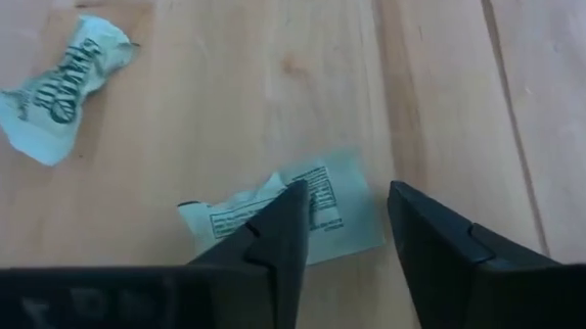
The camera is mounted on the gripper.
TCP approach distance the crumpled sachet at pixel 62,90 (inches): 0.5
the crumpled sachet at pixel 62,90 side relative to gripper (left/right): left
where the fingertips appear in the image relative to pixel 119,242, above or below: above
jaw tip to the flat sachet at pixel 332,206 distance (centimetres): 0.8
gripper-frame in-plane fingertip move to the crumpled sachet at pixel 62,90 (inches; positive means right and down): (-3.9, -1.3)
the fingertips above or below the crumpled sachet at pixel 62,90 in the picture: below
